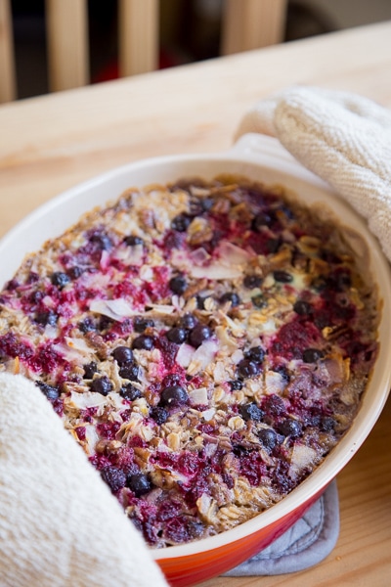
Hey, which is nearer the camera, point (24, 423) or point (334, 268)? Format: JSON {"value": "point (24, 423)"}
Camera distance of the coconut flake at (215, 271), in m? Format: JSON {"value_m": 0.712}
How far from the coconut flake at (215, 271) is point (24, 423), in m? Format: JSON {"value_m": 0.181}
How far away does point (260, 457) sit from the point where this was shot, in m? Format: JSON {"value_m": 0.622}
